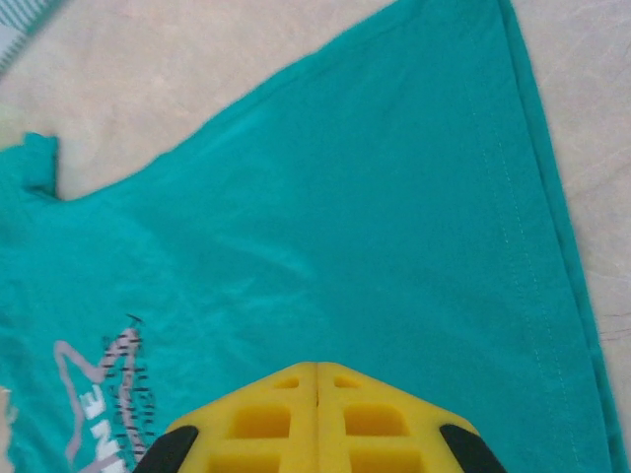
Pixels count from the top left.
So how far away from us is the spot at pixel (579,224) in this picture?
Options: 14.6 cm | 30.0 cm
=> 14.6 cm
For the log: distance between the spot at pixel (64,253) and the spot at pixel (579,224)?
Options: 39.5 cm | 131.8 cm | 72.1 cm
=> 39.5 cm
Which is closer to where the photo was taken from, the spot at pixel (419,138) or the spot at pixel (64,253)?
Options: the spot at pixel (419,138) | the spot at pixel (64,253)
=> the spot at pixel (419,138)
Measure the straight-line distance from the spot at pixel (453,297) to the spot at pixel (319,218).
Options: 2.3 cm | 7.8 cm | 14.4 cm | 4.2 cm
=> 7.8 cm
